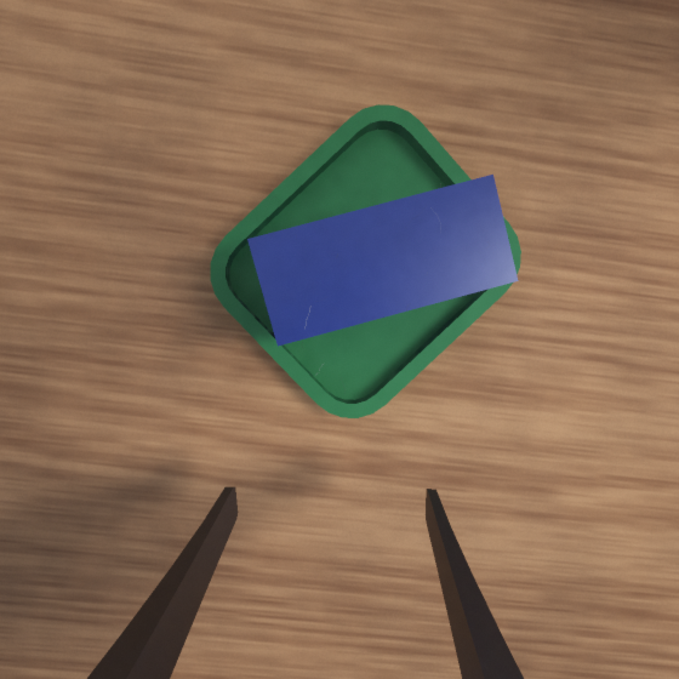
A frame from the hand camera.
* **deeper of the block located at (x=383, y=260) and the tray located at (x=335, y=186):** tray
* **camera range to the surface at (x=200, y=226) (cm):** 16
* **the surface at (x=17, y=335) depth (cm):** 16
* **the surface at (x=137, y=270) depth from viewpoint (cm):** 16
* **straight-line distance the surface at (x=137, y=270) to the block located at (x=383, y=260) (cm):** 11
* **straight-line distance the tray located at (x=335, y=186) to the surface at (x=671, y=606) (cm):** 24
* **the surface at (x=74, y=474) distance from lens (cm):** 16
